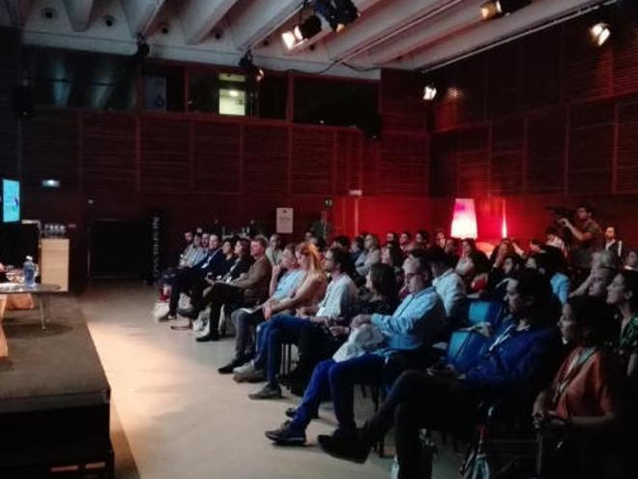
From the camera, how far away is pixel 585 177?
997cm

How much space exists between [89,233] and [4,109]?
2.61 metres

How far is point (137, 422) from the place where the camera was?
4.28m

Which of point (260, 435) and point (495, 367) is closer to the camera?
point (495, 367)

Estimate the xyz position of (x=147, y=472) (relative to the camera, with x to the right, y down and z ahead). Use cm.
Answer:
(-95, 129, 348)

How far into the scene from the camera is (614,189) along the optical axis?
31.1ft

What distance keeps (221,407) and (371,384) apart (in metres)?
1.24

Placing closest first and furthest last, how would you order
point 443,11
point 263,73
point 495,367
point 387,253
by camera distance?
point 495,367 → point 387,253 → point 443,11 → point 263,73

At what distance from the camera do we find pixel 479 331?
3789 mm

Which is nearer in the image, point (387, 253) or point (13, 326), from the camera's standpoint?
point (13, 326)

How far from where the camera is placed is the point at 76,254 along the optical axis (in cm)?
1174

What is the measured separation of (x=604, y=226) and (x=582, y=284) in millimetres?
3783

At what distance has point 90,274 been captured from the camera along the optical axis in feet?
39.3

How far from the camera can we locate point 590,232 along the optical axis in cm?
882

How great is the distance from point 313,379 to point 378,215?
9767mm

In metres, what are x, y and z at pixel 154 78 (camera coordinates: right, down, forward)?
(-3.19, -3.10, 12.18)

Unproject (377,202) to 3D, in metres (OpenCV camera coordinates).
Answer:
(1.25, -0.79, 13.63)

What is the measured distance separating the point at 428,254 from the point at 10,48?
9065mm

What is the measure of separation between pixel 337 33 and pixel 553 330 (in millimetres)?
9802

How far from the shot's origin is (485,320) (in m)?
4.67

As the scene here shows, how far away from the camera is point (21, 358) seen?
4270mm

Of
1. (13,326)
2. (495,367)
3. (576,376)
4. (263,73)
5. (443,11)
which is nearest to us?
(576,376)
